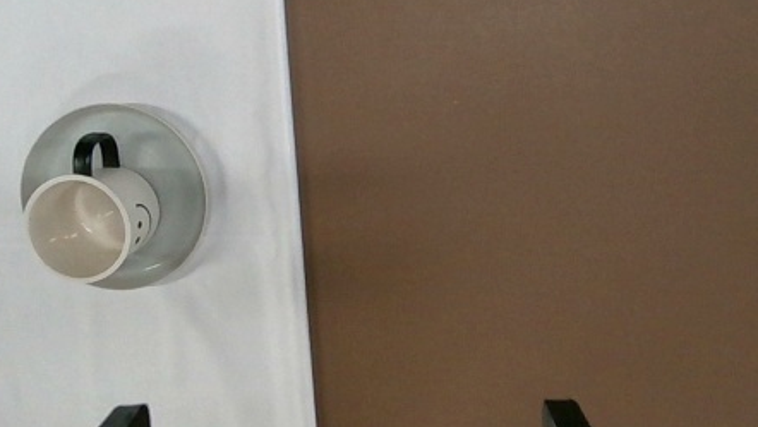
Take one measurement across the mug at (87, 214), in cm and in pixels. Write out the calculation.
Physical size: about 11.5 cm
Edges: (42, 260), (131, 172)
Size in the image = sqrt((131 - 42)^2 + (260 - 172)^2) = 125 px
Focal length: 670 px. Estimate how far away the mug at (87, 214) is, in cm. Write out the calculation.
Depth = focal length * physical size / size in the image = 670 * 11.5 / 125 = 61.6 cm
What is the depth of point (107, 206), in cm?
65.6
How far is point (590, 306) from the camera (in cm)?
65.7
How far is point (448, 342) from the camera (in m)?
0.668
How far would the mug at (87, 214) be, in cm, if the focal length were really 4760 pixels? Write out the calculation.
Depth = focal length * physical size / size in the image = 4760 * 11.5 / 125 = 437.9 cm
